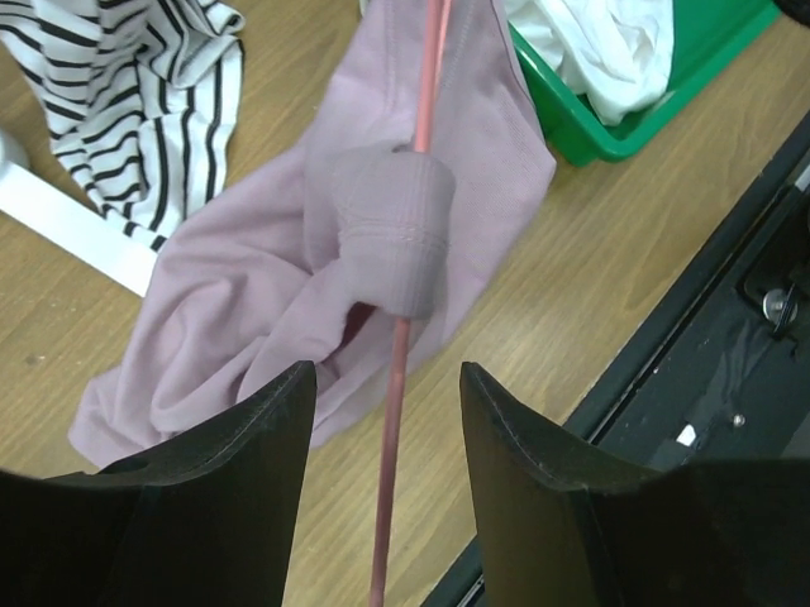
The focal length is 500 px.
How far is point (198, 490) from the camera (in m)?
0.07
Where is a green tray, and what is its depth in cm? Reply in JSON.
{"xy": [713, 28], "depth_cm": 41.6}
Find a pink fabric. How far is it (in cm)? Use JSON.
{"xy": [356, 218], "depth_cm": 15.7}
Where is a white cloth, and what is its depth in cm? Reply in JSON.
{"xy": [136, 79], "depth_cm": 33.8}
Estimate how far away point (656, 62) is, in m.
0.37
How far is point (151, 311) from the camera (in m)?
0.29
